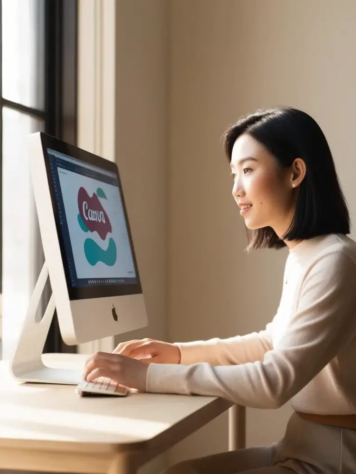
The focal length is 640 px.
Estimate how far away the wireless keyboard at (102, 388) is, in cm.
107.5
